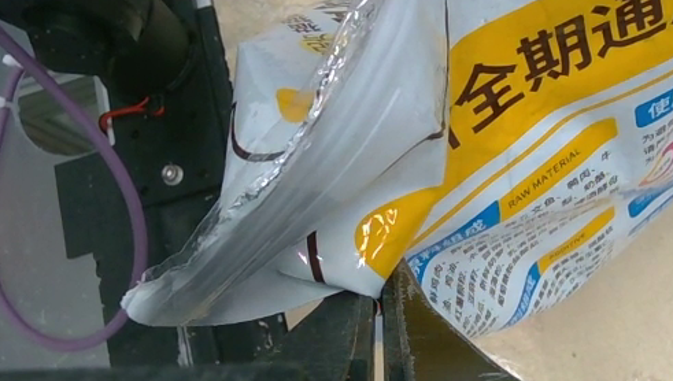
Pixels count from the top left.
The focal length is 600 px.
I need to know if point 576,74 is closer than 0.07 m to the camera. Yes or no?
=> no
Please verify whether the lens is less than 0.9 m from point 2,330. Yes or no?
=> yes
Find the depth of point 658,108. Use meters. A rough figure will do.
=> Seen from the camera, point 658,108 lies at a depth of 0.15 m.
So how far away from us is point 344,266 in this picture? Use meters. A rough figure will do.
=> From the viewpoint of this photo, point 344,266 is 0.11 m away.
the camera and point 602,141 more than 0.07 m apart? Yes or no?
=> yes
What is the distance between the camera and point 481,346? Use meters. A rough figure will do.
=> Measured from the camera, point 481,346 is 0.33 m away.
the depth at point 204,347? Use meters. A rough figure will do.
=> The z-distance from the camera to point 204,347 is 0.36 m.
